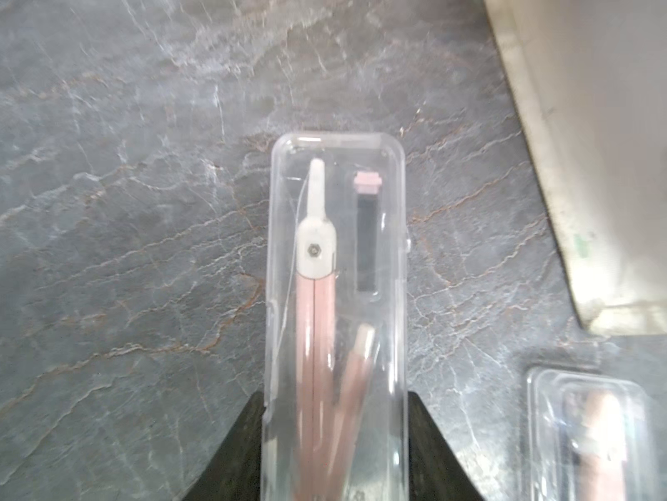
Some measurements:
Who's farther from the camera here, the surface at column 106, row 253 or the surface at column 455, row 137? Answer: the surface at column 455, row 137
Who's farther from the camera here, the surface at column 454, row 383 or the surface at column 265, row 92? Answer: the surface at column 265, row 92
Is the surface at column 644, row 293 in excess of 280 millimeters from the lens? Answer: no
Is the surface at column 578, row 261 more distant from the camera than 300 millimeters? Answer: no
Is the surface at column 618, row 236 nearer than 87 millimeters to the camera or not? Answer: no
